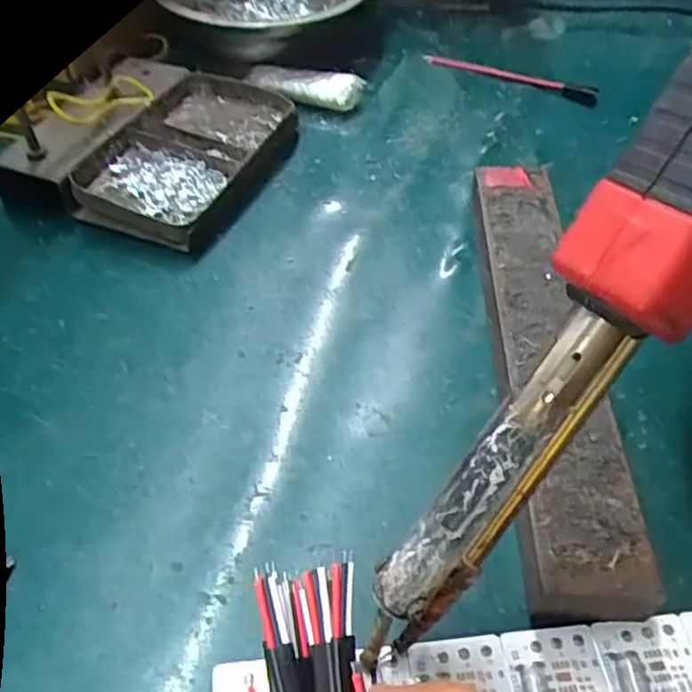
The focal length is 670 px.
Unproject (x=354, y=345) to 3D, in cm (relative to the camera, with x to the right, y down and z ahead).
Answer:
(0.3, 0.0, 25.2)

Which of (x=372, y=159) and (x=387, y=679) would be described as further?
(x=372, y=159)

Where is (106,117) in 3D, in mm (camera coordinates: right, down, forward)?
(-113, -107, 317)

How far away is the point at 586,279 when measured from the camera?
139mm

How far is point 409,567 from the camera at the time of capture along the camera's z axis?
0.158m

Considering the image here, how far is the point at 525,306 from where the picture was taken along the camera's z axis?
24.1cm

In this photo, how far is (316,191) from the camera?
0.317 m

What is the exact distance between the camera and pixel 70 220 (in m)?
0.297

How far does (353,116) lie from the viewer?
1.177ft

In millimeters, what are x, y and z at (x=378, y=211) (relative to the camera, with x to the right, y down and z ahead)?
(15, -61, 304)

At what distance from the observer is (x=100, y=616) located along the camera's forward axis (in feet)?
0.611

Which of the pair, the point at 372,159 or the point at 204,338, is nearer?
the point at 204,338

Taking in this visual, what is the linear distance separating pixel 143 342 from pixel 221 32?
19.8 centimetres

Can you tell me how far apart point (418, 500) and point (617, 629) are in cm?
6.5

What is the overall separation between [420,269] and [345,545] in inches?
4.99

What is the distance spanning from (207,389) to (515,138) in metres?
0.211

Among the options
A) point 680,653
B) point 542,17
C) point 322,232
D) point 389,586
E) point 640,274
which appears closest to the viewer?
point 640,274

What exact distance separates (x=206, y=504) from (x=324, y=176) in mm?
178

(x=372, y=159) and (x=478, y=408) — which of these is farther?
(x=372, y=159)

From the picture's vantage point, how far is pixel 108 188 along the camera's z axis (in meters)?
0.299

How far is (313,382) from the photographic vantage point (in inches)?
9.48

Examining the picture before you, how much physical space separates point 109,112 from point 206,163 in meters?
0.056

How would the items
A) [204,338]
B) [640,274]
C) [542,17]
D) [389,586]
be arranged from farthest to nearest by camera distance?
[542,17] → [204,338] → [389,586] → [640,274]
